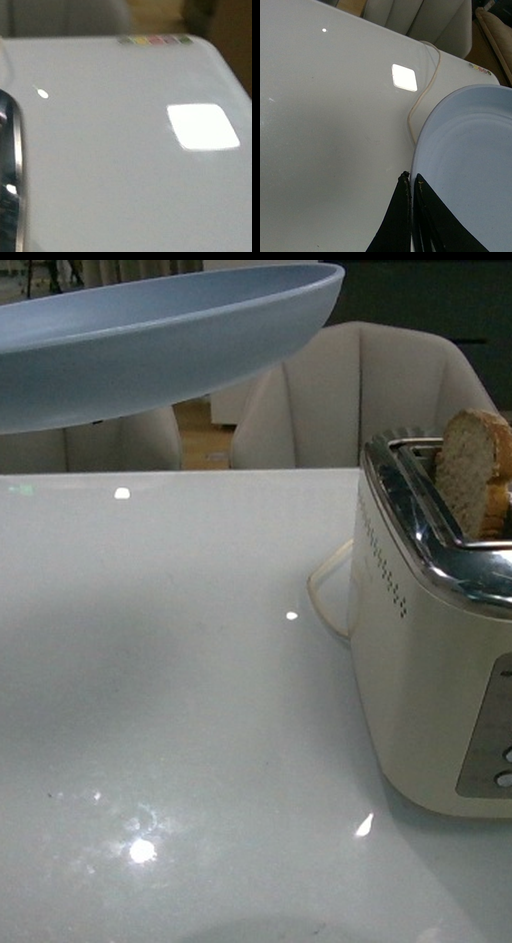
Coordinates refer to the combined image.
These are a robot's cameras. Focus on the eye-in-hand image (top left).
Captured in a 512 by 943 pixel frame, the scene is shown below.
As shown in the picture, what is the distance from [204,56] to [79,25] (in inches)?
10.86

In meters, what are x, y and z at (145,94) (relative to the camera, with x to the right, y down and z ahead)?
(0.028, -0.049, 0.678)

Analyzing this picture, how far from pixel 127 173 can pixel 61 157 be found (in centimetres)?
8.5

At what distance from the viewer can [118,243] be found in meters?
0.483

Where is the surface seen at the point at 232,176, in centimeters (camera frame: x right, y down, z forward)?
(13.1, 6.2, 57.6)

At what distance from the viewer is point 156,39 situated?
0.799 meters

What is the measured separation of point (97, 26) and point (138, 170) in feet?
1.352

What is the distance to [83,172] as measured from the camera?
55.0cm

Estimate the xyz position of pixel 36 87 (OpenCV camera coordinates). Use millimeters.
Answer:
(-137, -58, 661)

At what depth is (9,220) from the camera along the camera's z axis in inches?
10.35

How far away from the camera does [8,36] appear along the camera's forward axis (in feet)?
3.003

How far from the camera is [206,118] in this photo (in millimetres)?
652

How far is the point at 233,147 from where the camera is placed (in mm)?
614

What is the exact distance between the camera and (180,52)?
0.779m

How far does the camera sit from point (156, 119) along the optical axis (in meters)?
0.638

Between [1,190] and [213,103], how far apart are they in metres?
0.458
